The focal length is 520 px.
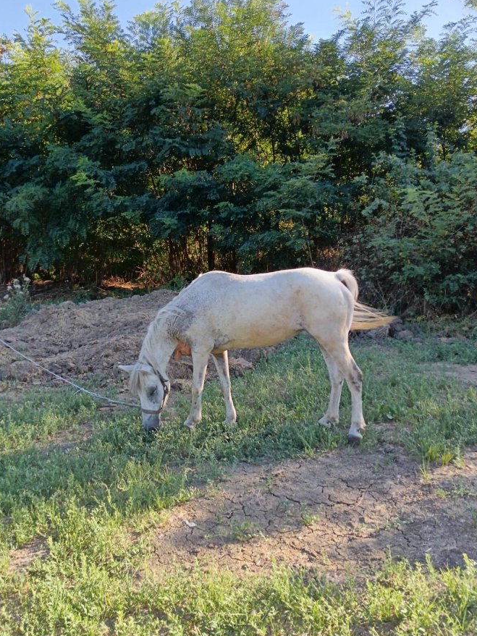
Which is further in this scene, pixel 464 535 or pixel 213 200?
pixel 213 200

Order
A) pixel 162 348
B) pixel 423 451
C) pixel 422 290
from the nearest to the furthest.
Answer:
pixel 423 451
pixel 162 348
pixel 422 290

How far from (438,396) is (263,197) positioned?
6.88 meters

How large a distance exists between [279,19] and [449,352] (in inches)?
366

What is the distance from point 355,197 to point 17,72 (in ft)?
33.9

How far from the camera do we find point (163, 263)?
14.5 m

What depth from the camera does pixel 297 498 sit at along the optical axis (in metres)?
3.77

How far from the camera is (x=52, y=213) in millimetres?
13774

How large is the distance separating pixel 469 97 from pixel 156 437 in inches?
403

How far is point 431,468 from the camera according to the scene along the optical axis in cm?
410

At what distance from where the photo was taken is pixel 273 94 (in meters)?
12.4

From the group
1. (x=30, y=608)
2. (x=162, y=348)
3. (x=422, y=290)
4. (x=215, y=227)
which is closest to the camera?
(x=30, y=608)

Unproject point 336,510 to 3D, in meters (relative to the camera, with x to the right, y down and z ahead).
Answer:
(0.68, 1.34, 3.62)

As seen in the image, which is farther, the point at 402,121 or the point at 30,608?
the point at 402,121

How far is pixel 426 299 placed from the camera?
910 cm

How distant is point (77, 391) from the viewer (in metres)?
6.45

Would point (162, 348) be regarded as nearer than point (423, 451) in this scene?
No

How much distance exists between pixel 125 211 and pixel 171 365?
6.62m

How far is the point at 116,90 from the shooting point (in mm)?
13397

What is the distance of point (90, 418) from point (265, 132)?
956 cm

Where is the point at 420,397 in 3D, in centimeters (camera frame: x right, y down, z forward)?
(191, 83, 548)

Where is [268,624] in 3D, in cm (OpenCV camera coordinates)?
(15, 154, 261)

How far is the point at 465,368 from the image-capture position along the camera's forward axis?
22.4 feet
